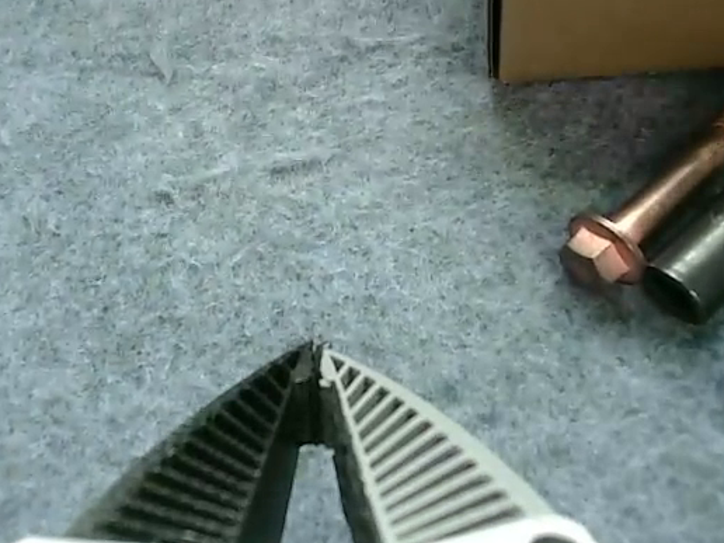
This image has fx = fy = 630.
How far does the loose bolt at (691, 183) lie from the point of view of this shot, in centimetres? 15 cm
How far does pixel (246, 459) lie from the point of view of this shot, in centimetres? 10 cm
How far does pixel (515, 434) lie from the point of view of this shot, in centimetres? 15 cm
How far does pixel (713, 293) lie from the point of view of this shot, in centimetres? 13 cm
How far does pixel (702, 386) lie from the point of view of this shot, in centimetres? 14 cm
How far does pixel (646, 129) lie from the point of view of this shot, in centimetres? 16 cm
